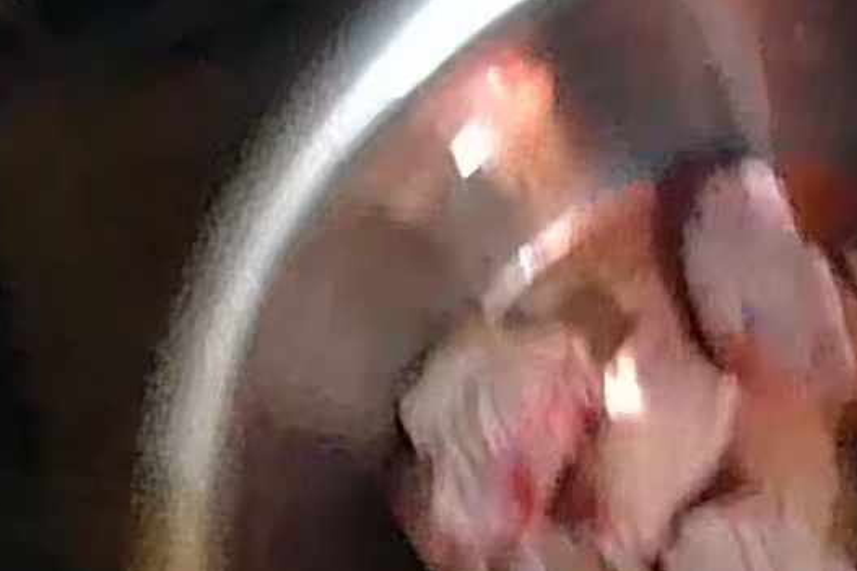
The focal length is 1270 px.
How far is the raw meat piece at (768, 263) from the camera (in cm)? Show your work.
Edge pixels: (738, 158), (817, 396)
True span: about 13.2 cm
Span in the image = sqrt((817 - 738)^2 + (396 - 158)^2) = 251 px
Distance = focal length * true span / span in the image = 1270 * 13.2 / 251 = 66.8 cm
